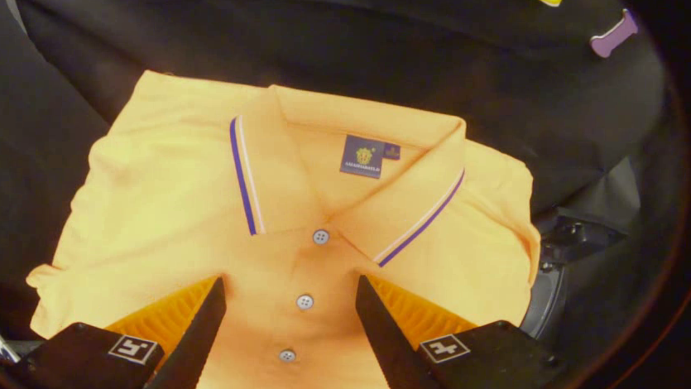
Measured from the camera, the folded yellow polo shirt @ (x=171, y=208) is 5 in away.
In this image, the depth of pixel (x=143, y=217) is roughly 5 in.
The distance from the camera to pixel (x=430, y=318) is 4 in.
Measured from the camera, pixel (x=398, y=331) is 4 in away.
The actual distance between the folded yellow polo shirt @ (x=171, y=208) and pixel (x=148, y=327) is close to 3 in.
